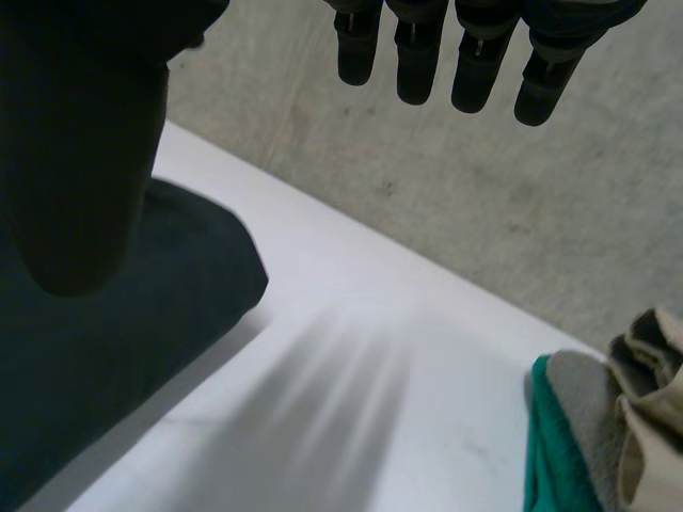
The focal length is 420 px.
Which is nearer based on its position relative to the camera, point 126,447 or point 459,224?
point 126,447

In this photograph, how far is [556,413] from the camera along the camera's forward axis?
0.333 metres

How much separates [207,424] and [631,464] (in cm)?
22.8

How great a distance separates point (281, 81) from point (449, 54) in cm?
26.7

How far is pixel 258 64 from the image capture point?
68.9 centimetres

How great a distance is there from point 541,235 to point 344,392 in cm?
45.2

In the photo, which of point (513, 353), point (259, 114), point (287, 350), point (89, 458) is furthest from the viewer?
point (259, 114)

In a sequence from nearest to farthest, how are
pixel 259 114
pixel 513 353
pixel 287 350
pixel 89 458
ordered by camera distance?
pixel 89 458 < pixel 287 350 < pixel 513 353 < pixel 259 114

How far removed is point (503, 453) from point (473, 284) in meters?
0.374

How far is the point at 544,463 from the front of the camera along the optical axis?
299 millimetres

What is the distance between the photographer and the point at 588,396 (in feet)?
1.005

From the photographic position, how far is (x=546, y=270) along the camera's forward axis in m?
0.634

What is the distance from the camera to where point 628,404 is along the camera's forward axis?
0.253 meters

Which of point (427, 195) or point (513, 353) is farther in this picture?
point (427, 195)

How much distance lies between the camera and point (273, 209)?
0.578m

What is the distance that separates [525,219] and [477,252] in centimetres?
8.5

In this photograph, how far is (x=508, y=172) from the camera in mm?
615

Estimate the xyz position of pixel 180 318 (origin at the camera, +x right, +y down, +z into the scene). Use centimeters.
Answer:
(-8.1, 3.4, 21.8)

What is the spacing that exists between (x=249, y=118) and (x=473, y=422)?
590 mm

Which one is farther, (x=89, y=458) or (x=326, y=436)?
(x=326, y=436)

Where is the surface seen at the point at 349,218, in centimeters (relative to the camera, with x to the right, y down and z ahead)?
(1.9, -5.7, 70.1)

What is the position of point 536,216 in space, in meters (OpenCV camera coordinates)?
(0.293, -0.054, 0.618)

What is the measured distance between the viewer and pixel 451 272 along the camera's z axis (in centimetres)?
67.3
